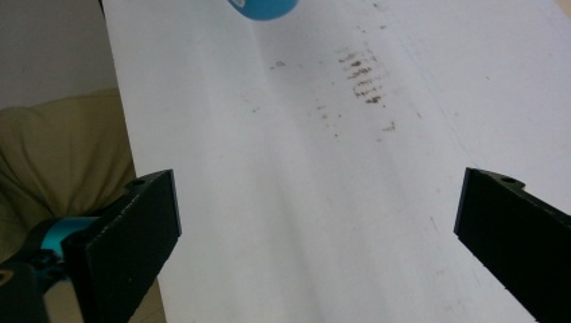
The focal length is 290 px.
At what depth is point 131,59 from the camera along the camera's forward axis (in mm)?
303

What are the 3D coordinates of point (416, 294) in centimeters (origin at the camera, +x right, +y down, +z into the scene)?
(10.9, 11.0, 24.1)

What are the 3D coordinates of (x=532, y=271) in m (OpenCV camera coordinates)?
(0.059, 0.026, 0.070)

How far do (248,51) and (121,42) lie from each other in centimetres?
13.5

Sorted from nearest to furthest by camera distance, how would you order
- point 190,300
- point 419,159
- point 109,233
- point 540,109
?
point 109,233 < point 190,300 < point 419,159 < point 540,109

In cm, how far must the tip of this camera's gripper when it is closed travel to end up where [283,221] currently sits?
15.1

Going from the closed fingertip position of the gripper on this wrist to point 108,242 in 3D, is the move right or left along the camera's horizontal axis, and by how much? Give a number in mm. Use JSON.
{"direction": "left", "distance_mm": 48}

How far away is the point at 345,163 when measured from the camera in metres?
0.274

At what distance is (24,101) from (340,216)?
4.348 ft

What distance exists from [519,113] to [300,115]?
22.4 cm

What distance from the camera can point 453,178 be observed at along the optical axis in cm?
27.3

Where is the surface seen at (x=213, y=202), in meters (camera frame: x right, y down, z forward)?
(-0.063, 0.037, 0.259)

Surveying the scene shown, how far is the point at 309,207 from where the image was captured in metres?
0.260

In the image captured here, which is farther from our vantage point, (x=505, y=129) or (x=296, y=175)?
(x=505, y=129)

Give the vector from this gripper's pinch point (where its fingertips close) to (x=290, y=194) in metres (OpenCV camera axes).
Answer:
(-0.004, 0.023, 0.151)

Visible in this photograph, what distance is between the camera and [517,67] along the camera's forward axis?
314 mm

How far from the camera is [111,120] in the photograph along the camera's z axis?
0.418 metres

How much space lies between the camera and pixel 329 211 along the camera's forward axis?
260 mm

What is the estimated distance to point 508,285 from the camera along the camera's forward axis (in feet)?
0.252

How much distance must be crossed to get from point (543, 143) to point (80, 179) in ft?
1.833

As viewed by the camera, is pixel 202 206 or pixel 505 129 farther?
pixel 505 129

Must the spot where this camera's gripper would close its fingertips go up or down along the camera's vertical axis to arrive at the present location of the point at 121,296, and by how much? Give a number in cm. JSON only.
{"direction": "down", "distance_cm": 2.5}

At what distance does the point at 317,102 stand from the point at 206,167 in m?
0.124

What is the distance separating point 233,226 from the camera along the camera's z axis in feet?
0.830

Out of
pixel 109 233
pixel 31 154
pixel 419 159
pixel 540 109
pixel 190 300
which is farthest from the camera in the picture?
pixel 31 154

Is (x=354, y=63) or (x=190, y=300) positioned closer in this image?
(x=190, y=300)

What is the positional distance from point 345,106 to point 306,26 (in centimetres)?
10.7
